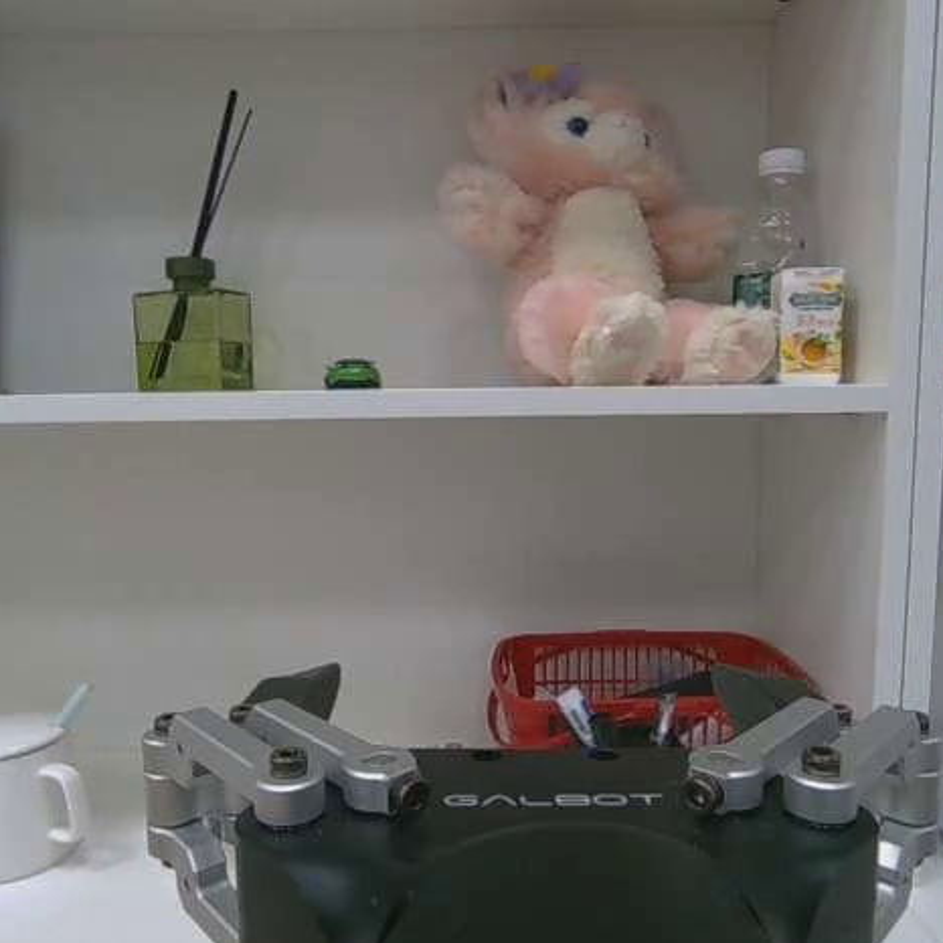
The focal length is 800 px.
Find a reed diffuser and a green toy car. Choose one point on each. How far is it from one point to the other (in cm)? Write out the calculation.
Reed diffuser: pixel (193, 320), depth ≈ 67.8 cm
Green toy car: pixel (353, 373), depth ≈ 58.6 cm
Gap across the image ≈ 16.3 cm
Depth gap = 67.8 - 58.6 = 9.2 cm
Distance = sqrt(gap across the image^2 + depth gap^2) = sqrt(16.3^2 + 9.2^2) = 18.7 cm
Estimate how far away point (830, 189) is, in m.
0.59
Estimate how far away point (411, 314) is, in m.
0.74
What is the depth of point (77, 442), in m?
0.72
